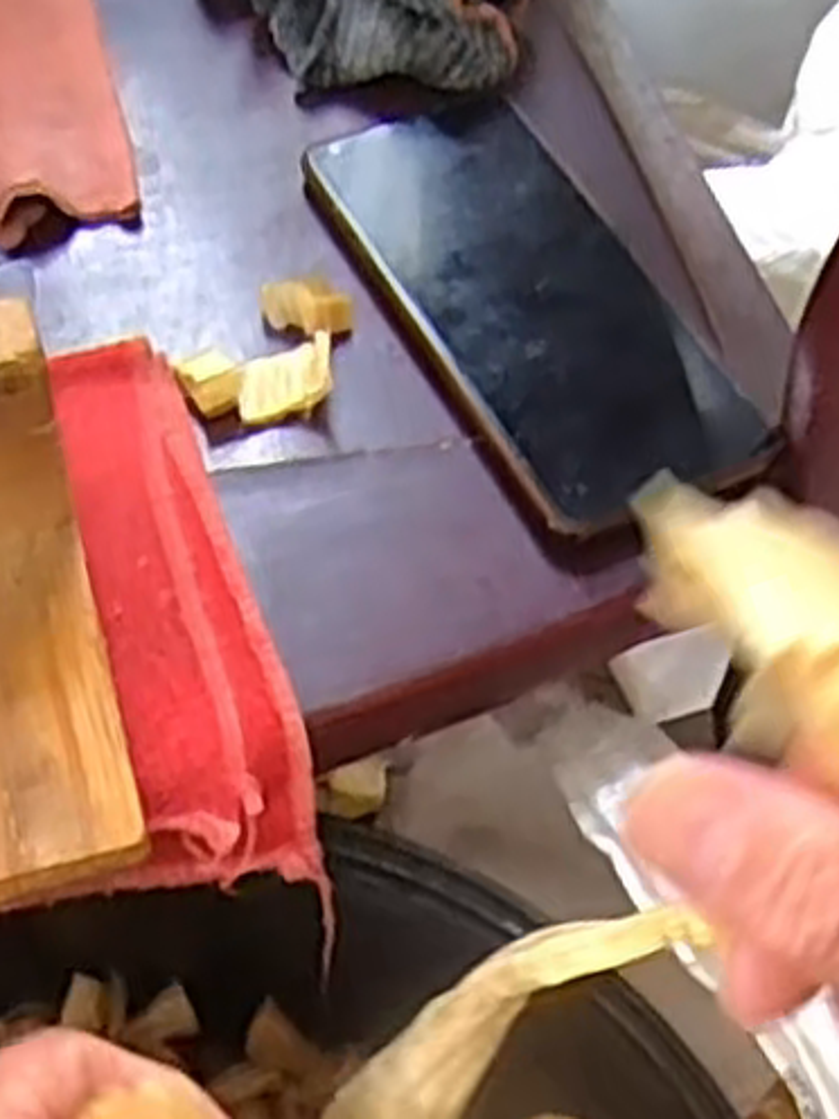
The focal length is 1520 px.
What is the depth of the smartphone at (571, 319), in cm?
45.5
